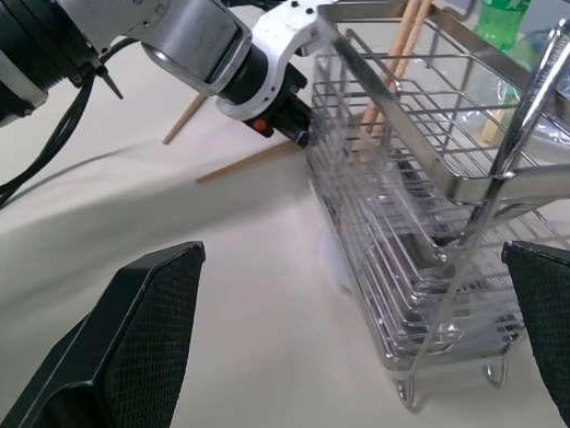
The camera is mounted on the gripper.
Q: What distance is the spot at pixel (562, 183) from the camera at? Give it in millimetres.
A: Around 153 millimetres.
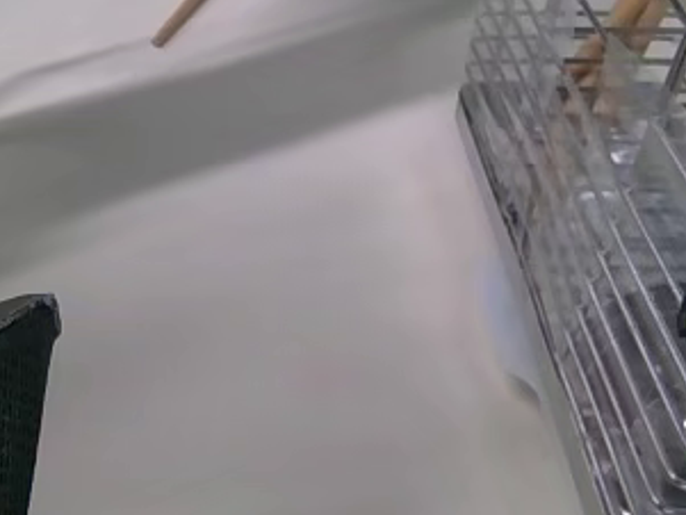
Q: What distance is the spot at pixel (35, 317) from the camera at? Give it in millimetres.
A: Around 90 millimetres.
